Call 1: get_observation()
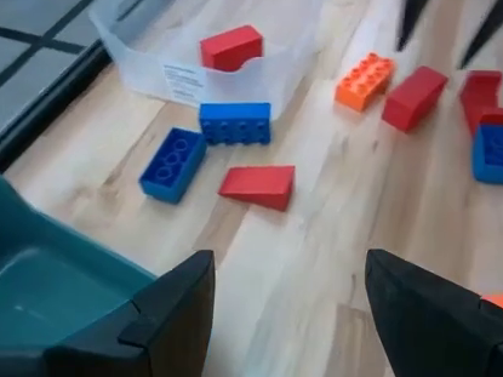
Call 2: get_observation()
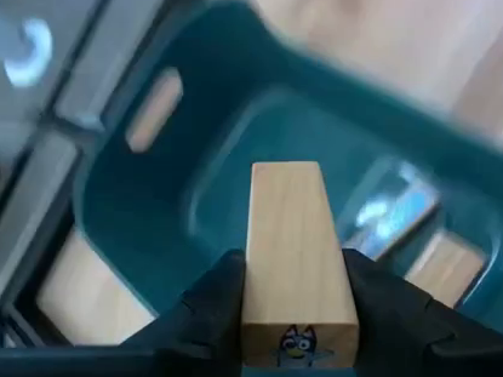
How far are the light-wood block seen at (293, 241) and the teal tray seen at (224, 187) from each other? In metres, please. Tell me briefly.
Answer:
About 0.164 m, straight-line.
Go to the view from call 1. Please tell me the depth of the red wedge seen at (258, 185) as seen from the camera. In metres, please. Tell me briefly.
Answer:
The depth is 0.321 m.
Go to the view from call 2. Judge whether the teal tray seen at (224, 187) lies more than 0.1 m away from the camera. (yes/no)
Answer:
Yes.
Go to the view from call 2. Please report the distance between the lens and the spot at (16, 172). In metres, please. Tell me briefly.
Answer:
Estimated at 1.716 m.
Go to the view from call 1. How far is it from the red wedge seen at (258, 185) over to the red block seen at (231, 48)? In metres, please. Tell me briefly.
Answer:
Around 0.160 m, point to point.
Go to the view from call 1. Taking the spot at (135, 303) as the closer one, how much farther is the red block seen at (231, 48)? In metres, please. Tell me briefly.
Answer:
The red block seen at (231, 48) is 0.325 m farther back.
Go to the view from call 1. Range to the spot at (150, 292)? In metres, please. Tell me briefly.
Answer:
0.077 m from the camera.
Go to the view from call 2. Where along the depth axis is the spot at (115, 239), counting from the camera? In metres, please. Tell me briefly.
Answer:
About 0.213 m.
